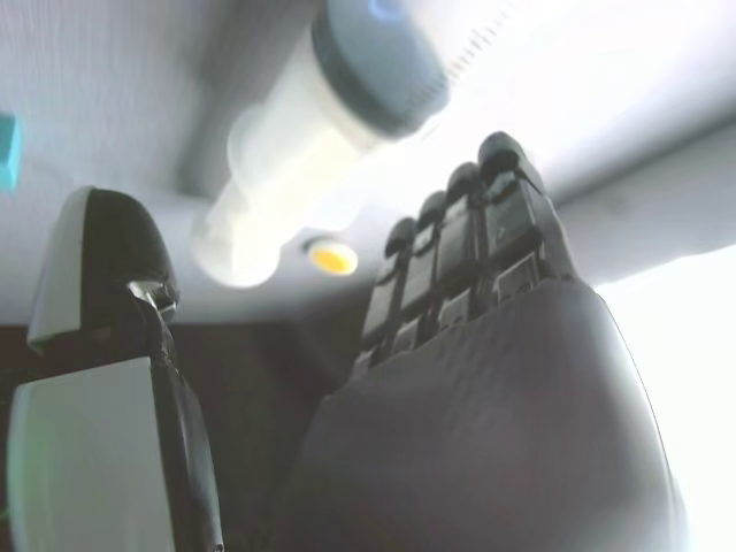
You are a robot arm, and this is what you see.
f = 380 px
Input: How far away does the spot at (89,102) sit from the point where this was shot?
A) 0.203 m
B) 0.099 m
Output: A
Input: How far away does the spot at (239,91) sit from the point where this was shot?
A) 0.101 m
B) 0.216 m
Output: B
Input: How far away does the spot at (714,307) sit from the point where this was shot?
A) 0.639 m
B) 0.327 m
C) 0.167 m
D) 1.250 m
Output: B
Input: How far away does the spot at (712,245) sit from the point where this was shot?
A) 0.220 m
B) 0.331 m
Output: B
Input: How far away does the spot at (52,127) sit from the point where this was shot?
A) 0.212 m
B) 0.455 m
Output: A
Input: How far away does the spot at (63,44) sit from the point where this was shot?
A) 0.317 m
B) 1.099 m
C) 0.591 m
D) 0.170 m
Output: D
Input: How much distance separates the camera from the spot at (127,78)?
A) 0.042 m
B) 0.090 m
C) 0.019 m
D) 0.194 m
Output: D
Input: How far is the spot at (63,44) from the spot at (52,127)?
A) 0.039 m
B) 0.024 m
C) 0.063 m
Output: C
